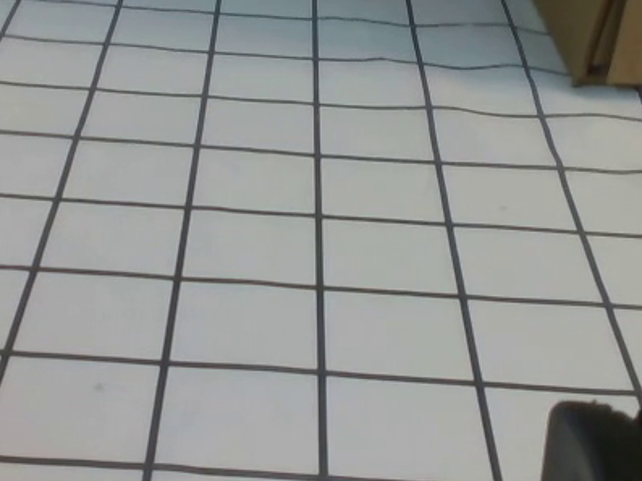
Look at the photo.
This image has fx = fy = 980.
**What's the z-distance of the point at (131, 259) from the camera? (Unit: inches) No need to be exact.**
About 13 inches.

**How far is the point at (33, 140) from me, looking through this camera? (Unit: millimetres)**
377 millimetres from the camera.

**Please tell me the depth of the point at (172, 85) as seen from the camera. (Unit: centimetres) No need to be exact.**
It's about 42 centimetres away.

